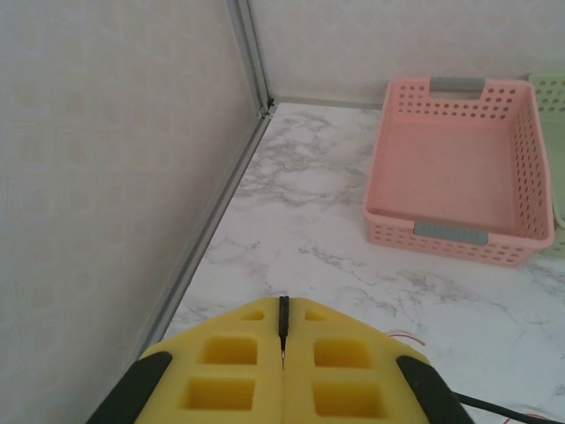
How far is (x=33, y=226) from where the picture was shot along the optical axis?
12.85 inches

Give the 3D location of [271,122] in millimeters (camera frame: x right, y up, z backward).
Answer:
(-19, 178, -691)

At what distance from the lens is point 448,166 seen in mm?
547

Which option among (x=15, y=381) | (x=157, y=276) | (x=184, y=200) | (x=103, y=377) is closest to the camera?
(x=15, y=381)

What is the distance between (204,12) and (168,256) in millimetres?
386

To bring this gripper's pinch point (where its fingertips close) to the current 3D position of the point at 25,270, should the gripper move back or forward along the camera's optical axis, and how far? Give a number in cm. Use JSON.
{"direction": "forward", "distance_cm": 23.1}

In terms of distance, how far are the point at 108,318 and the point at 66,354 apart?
6.2 cm

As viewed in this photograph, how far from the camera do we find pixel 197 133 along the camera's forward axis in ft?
1.874

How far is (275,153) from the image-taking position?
25.09 inches

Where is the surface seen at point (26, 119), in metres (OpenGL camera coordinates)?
(-0.228, 0.082, -0.305)

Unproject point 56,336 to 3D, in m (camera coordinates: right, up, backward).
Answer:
(-0.245, -0.137, -0.372)

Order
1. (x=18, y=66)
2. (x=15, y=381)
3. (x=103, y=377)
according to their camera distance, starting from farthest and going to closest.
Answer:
(x=103, y=377) → (x=15, y=381) → (x=18, y=66)

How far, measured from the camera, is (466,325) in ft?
1.352

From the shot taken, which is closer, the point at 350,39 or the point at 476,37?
the point at 476,37

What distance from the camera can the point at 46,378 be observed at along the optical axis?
0.370 meters

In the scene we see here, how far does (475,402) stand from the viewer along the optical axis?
1.197 feet

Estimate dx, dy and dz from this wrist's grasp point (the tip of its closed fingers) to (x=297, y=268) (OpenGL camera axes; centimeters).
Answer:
(2.3, -5.1, -39.8)

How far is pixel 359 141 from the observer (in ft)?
2.030

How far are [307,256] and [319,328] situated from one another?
1.413 ft

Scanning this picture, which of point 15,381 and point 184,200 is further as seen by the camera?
point 184,200

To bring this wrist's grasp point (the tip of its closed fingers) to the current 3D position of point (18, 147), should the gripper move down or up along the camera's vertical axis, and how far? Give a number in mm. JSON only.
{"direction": "up", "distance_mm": 87}

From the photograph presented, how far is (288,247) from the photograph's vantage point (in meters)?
0.515

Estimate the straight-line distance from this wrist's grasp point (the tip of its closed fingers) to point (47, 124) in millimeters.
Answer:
339

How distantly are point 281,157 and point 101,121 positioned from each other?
31.7 cm

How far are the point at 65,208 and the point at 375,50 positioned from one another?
21.24 inches

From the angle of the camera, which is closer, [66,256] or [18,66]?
[18,66]

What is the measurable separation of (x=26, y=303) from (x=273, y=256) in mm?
298
